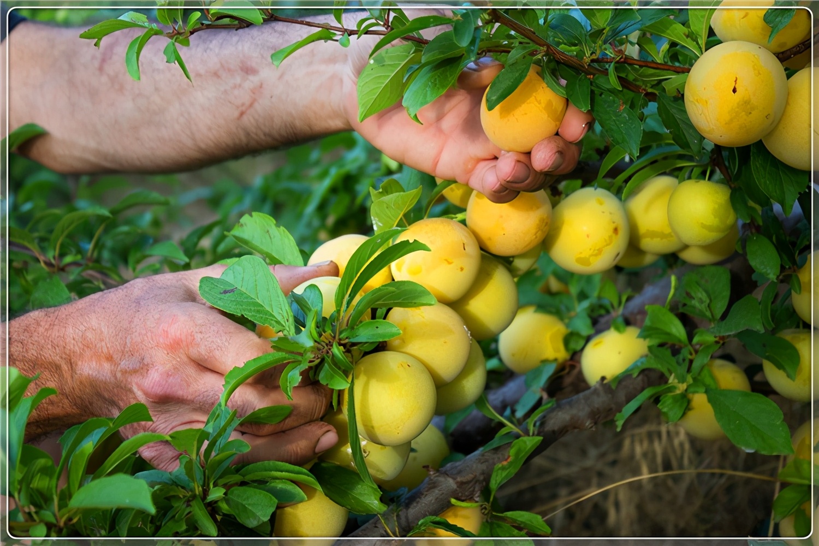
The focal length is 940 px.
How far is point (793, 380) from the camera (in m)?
0.56
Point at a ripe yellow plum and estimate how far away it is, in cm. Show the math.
Position in the image: (735, 93)
Edge pixels: (707, 137), (764, 48)
Apparent size = √((764 - 707)² + (137 - 48)²) = 106 px
Real size ≈ 5.3 cm
Distance = focal length × real size / apparent size = 940 × 5.3 / 106 = 47.0 cm
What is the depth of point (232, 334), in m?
0.47
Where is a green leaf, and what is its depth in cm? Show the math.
Position in the image: (250, 294)
Edge pixels: (203, 277), (292, 316)
Apparent size = √((292 - 203)² + (316 - 277)²) = 97 px
Real size ≈ 4.8 cm
Distance = focal length × real size / apparent size = 940 × 4.8 / 97 = 46.5 cm
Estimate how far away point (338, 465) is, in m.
0.49
